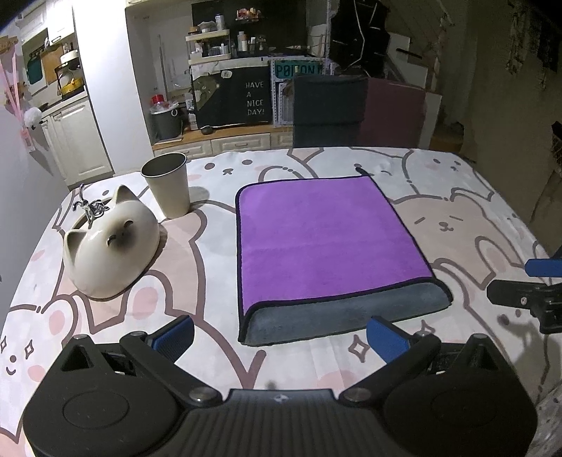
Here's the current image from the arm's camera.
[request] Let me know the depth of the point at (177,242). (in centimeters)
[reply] It's 41.5 cm away.
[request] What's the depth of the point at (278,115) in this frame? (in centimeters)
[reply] Close to 188.0 cm.
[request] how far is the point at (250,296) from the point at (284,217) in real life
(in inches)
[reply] Best guess: 6.5 in.
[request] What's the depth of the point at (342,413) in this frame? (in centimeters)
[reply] Roughly 5.2 cm.
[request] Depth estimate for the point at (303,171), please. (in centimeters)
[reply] About 55.4 cm.
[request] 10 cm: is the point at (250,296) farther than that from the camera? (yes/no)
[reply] yes
